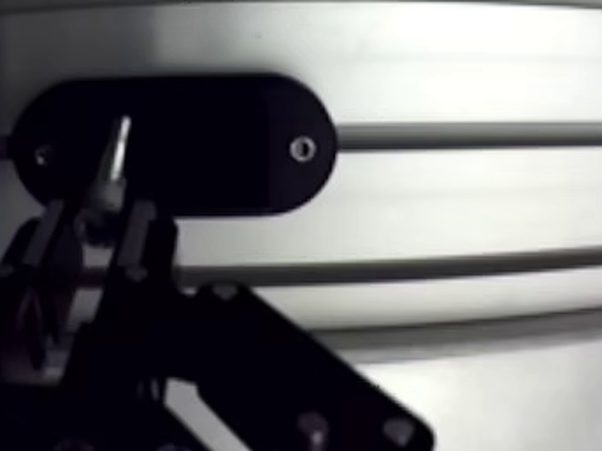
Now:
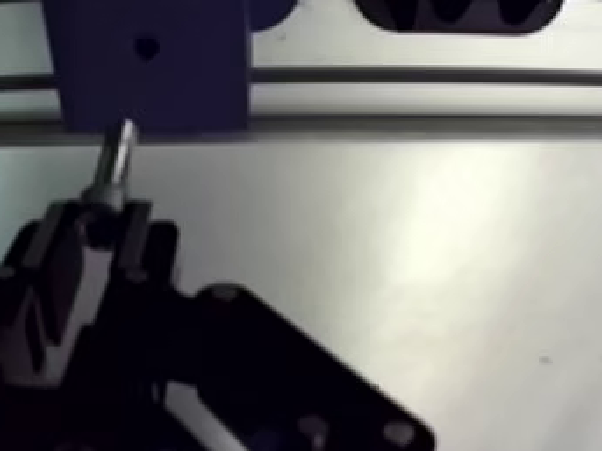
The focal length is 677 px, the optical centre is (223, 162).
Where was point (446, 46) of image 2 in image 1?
hidden
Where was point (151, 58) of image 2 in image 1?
out of view
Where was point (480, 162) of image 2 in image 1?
hidden
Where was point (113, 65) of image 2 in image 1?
out of view
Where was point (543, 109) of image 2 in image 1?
[343, 320]
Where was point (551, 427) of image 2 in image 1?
out of view
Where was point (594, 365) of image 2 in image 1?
out of view
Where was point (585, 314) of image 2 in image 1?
out of view
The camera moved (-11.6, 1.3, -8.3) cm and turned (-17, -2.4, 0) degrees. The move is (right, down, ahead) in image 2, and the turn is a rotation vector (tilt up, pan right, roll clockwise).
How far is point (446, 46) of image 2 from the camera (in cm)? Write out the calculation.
In image 1: hidden, so can't triangulate
Depth ≈ 31.2 cm
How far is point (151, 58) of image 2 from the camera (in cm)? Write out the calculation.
In image 1: out of view, so can't triangulate
Depth ≈ 24.9 cm
